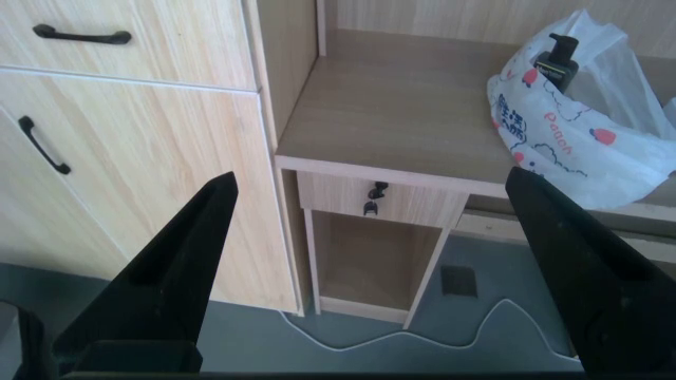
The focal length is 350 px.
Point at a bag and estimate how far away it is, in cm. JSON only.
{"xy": [592, 137], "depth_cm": 44.0}
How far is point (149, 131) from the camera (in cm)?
52.6
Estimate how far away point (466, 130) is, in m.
0.573
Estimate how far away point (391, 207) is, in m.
0.593
